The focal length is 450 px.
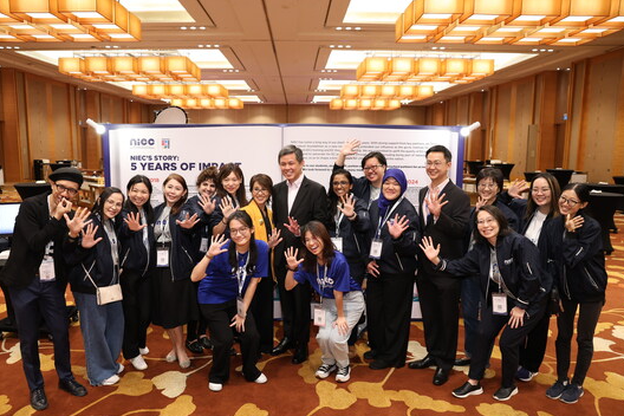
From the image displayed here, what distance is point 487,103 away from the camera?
63.6 feet

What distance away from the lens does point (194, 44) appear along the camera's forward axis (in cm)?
1083

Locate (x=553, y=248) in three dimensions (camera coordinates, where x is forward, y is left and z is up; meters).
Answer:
(2.94, -1.56, -0.26)

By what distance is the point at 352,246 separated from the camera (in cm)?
346

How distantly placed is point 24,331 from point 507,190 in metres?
3.66

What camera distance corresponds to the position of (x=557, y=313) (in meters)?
2.97

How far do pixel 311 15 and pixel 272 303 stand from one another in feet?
22.4

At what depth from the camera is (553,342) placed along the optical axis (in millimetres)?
4075

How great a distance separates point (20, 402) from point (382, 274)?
2.64 m

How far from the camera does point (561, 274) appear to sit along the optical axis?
2934 mm

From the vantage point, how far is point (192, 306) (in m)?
3.42

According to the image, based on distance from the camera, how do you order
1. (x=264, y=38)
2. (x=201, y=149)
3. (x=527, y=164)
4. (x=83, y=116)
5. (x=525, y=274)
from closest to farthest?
(x=525, y=274) → (x=201, y=149) → (x=264, y=38) → (x=527, y=164) → (x=83, y=116)

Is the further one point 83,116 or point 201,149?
point 83,116

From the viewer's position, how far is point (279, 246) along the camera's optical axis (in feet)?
11.6

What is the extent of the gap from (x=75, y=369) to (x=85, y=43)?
964cm

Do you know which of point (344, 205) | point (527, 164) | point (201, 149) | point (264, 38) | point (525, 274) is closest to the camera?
point (525, 274)

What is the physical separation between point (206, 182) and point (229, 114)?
2347 centimetres

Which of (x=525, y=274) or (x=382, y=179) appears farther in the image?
(x=382, y=179)

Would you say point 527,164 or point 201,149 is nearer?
point 201,149

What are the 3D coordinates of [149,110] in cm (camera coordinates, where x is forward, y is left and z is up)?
(2613, 963, 577)

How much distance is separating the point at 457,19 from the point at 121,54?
1088 centimetres

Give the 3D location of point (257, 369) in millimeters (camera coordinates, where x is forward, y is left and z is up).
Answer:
(3241, 405, -1186)

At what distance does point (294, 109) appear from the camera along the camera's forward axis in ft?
86.7
